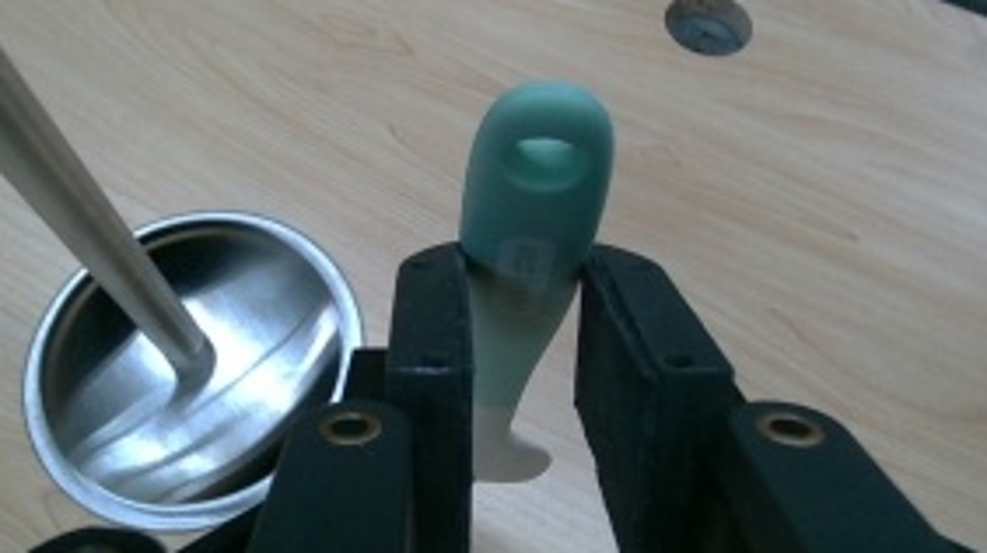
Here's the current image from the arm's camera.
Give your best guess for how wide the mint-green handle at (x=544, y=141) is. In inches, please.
0.7 in
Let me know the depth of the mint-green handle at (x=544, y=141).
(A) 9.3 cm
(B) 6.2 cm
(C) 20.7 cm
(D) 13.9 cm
A
